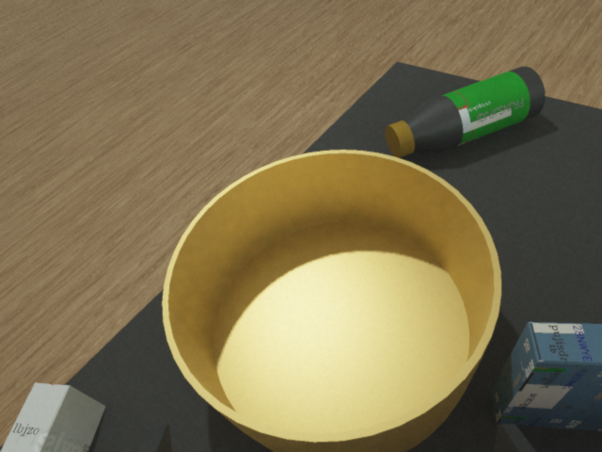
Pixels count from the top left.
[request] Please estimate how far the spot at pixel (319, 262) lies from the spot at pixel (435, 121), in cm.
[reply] 15.5
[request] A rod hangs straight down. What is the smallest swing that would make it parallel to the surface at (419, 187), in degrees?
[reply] 1
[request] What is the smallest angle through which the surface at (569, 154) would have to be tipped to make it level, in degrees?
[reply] 0
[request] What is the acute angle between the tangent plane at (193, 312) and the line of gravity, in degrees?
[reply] 2
